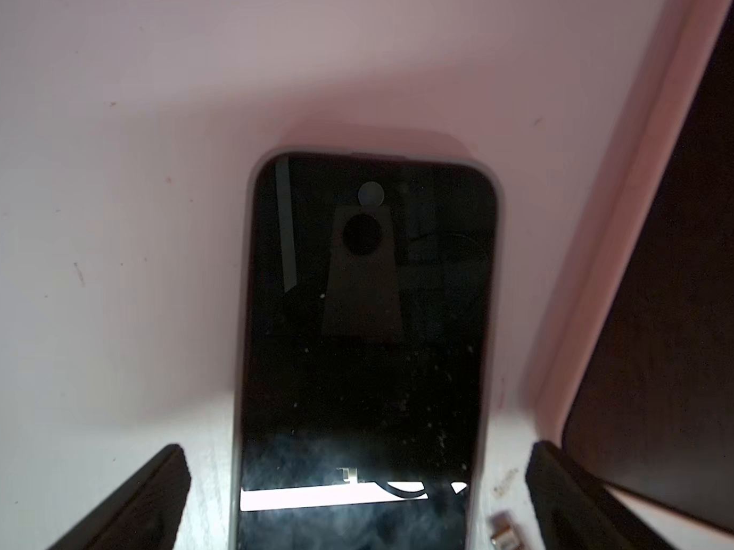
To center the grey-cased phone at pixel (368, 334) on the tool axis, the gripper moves 0 centimetres right and 2 centimetres up.
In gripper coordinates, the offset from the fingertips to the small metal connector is 5 centimetres right, 5 centimetres down and 1 centimetre forward.
